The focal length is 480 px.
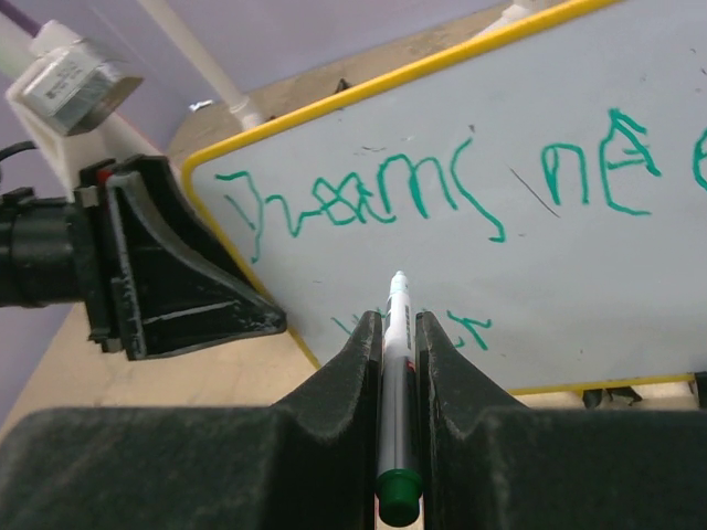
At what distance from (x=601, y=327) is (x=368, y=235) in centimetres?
13.2

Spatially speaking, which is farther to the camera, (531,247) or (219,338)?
(219,338)

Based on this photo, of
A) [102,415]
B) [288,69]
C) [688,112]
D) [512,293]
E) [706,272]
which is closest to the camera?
[102,415]

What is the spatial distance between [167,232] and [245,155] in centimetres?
6.4

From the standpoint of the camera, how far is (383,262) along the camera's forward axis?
0.261 meters

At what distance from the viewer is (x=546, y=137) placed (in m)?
0.192

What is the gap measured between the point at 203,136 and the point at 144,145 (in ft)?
1.798

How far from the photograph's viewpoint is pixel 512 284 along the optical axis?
0.794 ft

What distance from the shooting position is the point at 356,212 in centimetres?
24.7

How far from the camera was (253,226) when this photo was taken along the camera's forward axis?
0.900 feet

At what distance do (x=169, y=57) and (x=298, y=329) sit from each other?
0.753 metres

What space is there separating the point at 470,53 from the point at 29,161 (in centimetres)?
75.5

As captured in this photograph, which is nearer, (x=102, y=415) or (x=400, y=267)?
(x=102, y=415)

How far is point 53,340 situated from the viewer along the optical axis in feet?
2.321

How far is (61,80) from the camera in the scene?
234 millimetres

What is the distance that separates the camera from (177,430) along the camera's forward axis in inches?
1.39

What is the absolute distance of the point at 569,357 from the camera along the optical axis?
257mm

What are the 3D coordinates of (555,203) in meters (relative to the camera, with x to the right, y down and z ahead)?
(0.091, -0.028, 0.208)

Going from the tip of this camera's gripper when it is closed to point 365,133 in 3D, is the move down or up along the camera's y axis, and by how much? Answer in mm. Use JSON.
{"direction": "up", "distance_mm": 88}

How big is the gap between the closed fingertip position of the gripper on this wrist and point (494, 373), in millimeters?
159

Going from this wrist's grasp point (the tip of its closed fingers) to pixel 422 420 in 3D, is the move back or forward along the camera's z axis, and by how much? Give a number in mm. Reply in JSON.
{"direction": "back", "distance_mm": 49}

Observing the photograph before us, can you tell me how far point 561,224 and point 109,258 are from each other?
228 mm

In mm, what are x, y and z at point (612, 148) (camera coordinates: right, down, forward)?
(106, -48, 185)

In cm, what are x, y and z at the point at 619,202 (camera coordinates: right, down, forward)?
(11.6, -2.7, 19.7)

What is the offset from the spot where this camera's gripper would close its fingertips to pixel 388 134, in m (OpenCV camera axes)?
(0.002, -0.087, 0.068)

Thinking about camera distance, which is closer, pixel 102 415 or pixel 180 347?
pixel 102 415

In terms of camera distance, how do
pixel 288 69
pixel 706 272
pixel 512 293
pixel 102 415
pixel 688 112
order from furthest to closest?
pixel 288 69 > pixel 512 293 > pixel 706 272 > pixel 688 112 > pixel 102 415
